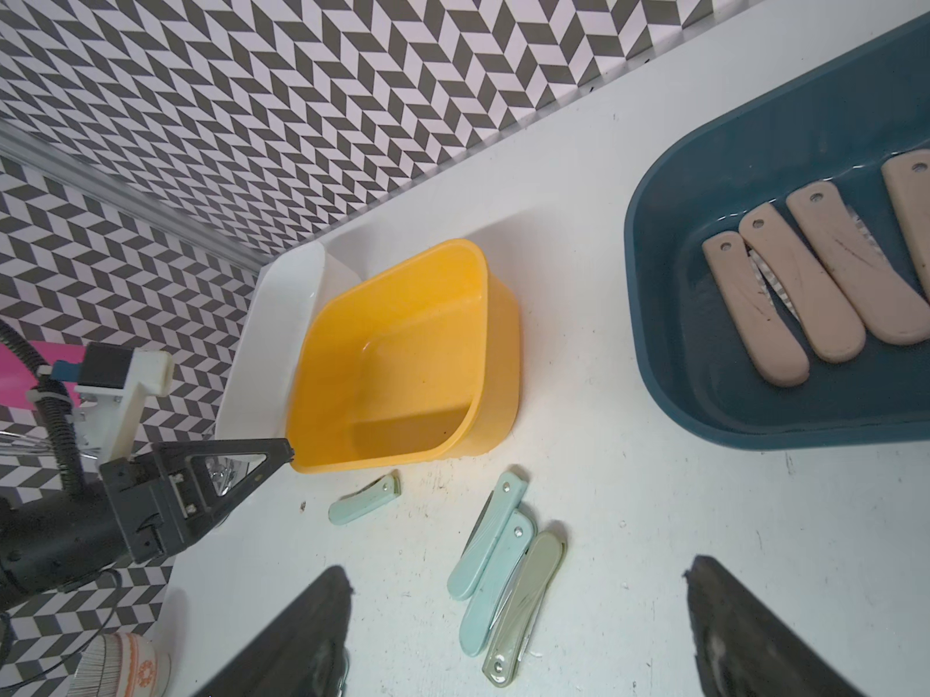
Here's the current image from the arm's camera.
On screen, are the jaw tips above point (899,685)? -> Yes.
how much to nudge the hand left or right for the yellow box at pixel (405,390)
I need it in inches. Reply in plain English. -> Seen from the wrist camera, the yellow box at pixel (405,390) is offset from the fingertips by 3.1 inches left.
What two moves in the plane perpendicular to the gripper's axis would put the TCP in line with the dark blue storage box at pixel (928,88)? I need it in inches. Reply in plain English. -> To line the gripper up with the dark blue storage box at pixel (928,88) in its own frame, it should move 8.4 inches right and 4.4 inches up.
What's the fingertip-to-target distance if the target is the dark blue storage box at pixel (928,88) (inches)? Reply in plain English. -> The dark blue storage box at pixel (928,88) sits 11.5 inches from the gripper's fingertips.
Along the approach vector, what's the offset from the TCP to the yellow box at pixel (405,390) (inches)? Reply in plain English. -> Looking down the gripper's axis, the fingertips are behind the yellow box at pixel (405,390) by 11.0 inches.
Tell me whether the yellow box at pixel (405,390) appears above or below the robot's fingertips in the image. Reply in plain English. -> The yellow box at pixel (405,390) appears above the robot's fingertips in the image.
